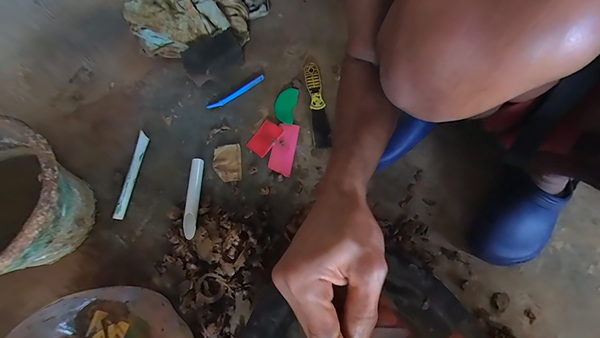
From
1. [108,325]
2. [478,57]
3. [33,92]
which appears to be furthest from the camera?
[33,92]

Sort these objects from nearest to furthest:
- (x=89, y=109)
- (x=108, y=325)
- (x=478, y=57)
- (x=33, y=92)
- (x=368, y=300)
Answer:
(x=478, y=57)
(x=368, y=300)
(x=108, y=325)
(x=89, y=109)
(x=33, y=92)

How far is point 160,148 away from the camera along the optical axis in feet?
1.846

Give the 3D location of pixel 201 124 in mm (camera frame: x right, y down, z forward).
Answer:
(-203, -91, 572)

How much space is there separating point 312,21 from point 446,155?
416 millimetres

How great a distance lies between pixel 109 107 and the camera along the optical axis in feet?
1.942

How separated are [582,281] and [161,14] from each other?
0.937 meters

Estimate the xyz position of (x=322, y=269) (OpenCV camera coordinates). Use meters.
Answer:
(0.016, 0.070, 0.196)

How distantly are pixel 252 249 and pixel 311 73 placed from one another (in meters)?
0.376

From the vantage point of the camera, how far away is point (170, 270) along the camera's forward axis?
0.488 metres

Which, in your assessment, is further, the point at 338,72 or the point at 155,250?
the point at 338,72

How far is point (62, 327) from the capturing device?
0.426 metres

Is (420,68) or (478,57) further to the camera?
(420,68)

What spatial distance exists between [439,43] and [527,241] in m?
0.460

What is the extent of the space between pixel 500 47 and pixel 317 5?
0.602 metres

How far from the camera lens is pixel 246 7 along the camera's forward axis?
2.002 feet

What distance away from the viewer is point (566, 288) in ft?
1.547

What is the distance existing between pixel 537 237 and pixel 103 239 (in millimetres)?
749

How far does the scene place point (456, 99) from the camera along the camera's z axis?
0.556 ft

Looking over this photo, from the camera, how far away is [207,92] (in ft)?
1.959

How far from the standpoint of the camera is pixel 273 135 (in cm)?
55.9

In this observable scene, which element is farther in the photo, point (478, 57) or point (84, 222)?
point (84, 222)

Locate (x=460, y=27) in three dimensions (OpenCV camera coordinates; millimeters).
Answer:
(85, -75, 149)
